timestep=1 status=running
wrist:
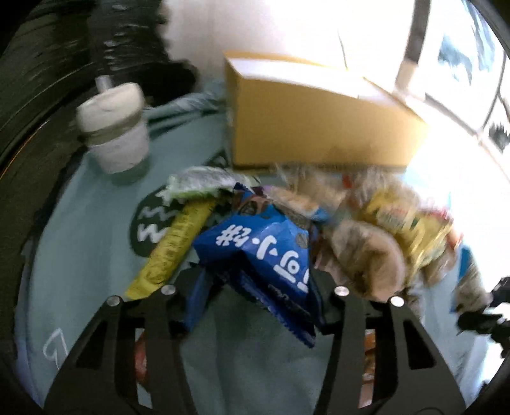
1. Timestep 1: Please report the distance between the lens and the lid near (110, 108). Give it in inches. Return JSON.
{"value_in": 5.5}
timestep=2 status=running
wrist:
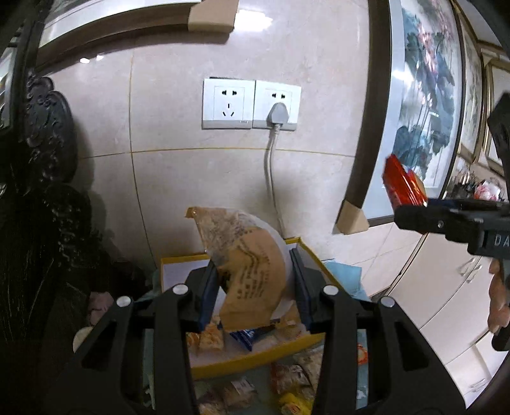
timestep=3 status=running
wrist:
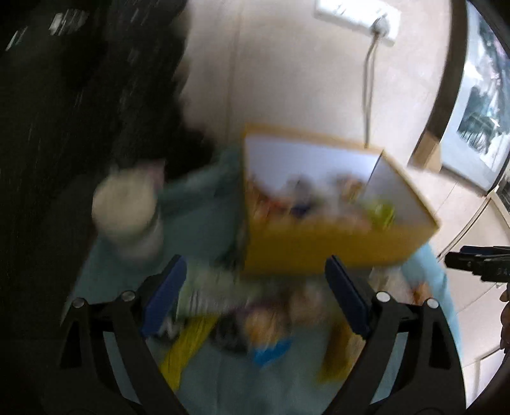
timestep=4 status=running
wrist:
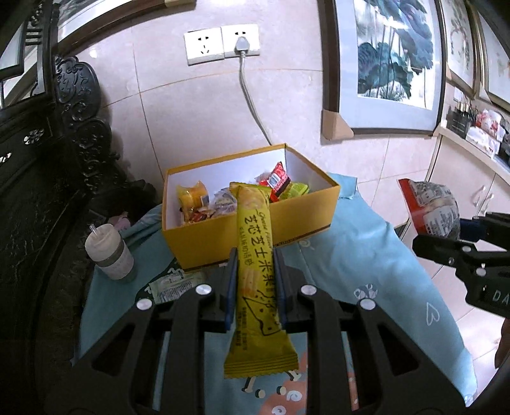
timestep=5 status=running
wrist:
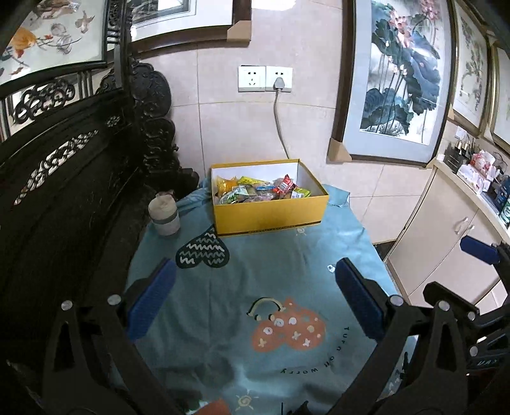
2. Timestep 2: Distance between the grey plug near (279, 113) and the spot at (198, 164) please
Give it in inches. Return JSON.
{"value_in": 6.5}
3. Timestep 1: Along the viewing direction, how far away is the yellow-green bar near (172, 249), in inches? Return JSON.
{"value_in": 6.2}
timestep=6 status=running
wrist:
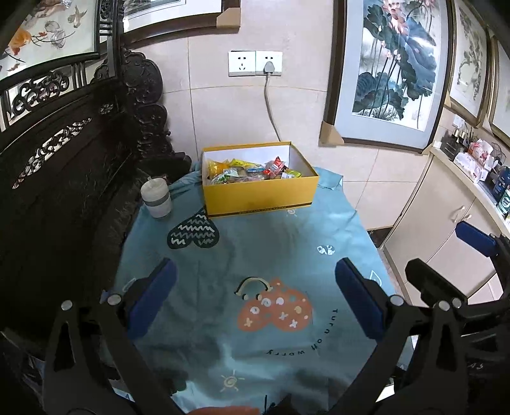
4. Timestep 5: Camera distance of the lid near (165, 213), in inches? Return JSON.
{"value_in": 18.5}
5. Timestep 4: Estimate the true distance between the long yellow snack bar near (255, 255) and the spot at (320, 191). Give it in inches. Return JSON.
{"value_in": 10.1}
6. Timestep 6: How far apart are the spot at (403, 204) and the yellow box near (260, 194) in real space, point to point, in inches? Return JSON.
{"value_in": 43.3}
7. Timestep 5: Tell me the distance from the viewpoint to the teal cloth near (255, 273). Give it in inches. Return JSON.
{"value_in": 18.1}
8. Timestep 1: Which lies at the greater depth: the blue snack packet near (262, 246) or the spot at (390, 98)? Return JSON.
{"value": "spot at (390, 98)"}
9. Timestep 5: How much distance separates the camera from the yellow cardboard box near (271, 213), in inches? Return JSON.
{"value_in": 20.7}
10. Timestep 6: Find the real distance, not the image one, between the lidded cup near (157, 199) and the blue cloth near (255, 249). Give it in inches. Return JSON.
{"value_in": 11.5}
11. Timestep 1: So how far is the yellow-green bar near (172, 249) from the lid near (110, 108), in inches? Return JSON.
{"value_in": 6.1}
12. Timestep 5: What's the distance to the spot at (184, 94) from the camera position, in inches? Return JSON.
{"value_in": 21.0}
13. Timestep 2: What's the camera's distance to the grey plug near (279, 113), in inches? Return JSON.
{"value_in": 11.9}
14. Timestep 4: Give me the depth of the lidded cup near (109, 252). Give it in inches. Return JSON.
{"value_in": 10.7}
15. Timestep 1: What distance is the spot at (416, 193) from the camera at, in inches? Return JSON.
{"value_in": 7.8}
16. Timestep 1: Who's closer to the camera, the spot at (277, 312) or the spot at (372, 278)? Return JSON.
{"value": "spot at (277, 312)"}
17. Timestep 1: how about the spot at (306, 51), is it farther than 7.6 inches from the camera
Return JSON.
{"value": true}
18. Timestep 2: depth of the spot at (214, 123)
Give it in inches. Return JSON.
{"value_in": 11.9}
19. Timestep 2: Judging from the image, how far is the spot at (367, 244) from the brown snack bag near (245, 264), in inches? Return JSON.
{"value_in": 26.4}
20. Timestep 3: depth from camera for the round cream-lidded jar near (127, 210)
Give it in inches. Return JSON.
{"value_in": 6.7}
